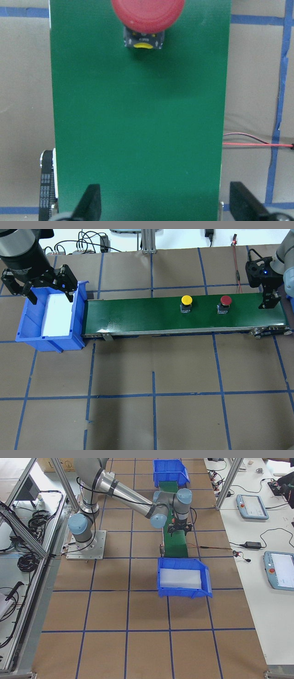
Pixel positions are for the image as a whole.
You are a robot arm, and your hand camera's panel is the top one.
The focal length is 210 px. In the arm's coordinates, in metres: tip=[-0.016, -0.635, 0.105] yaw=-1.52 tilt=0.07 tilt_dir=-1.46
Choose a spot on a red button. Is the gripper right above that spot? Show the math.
Red button: pixel (148, 11)
Spot straight below the gripper: (158, 170)
Error right in the picture ≈ -0.010 m
Error up in the picture ≈ 0.117 m
Picture right, in the arm's axes = (cos(yaw), sin(yaw)) = (cos(-1.52), sin(-1.52)) = (0.051, -0.999)
Picture up, in the arm's axes = (-sin(yaw), cos(yaw)) = (0.999, 0.051)
Move = error right × picture right + error up × picture up = -0.010 × (0.051, -0.999) + 0.117 × (0.999, 0.051) = (0.116, 0.016) m
New position = tip + move = (-0.016, -0.635) + (0.116, 0.016) = (0.100, -0.619) m
Distance to move = √(0.116² + 0.016²) = 0.117 m
Lined up (within 0.02 m)? 0.117 ≥ 0.02, so no
